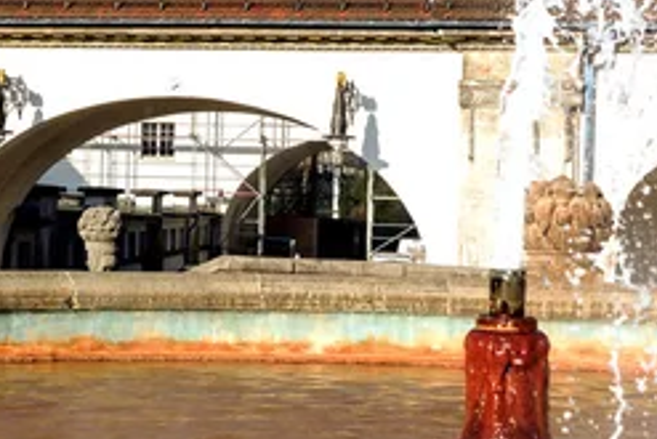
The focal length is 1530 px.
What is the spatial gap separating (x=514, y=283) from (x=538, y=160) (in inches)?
566

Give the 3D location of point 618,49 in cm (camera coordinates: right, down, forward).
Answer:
(372, -221, 2023)

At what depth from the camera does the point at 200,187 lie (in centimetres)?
4236

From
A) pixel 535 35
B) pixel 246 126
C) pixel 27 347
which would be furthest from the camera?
pixel 246 126

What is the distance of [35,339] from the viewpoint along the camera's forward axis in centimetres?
975

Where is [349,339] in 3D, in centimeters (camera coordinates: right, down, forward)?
(14, 79, 1026)

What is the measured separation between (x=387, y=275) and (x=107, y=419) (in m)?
4.59

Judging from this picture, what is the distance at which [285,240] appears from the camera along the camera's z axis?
3681 centimetres

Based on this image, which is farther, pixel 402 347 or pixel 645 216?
pixel 645 216

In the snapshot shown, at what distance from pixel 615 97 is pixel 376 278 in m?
9.33

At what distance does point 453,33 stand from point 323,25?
1.68m

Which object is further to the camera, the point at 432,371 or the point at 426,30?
the point at 426,30

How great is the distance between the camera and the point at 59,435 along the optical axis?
7.00m

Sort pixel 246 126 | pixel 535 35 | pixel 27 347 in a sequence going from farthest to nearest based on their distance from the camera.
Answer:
pixel 246 126, pixel 535 35, pixel 27 347

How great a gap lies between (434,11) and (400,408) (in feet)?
40.5

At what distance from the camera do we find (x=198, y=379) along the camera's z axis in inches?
360

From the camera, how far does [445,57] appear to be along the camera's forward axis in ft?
66.5

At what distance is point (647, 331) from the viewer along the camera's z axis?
33.8ft

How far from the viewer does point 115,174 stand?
138 ft

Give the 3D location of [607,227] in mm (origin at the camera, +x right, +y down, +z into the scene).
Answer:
(2270, 62, 12836)

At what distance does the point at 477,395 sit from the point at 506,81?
1452 cm

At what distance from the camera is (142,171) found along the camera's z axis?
42.7 metres
